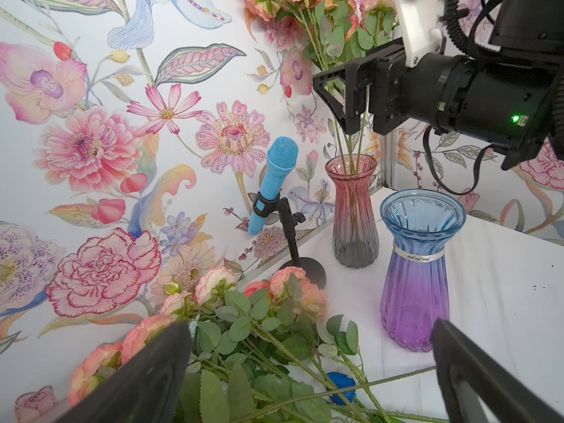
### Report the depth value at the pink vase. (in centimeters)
49.2 centimeters

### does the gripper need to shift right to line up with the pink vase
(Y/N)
Y

